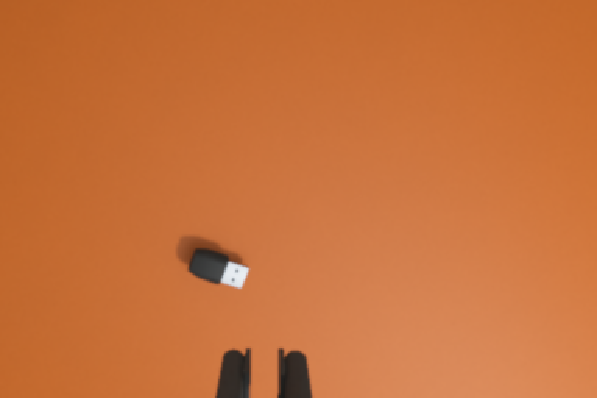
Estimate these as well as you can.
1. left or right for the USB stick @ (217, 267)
The USB stick @ (217, 267) lies to the gripper's left.
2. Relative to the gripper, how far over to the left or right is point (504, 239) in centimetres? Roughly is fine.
The side-to-side move that centers the gripper on point (504, 239) is 13 centimetres right.
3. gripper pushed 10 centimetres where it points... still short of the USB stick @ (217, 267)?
yes
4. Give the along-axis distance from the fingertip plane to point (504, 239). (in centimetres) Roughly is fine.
The fingertips would draw even with point (504, 239) after a forward move of 26 centimetres.
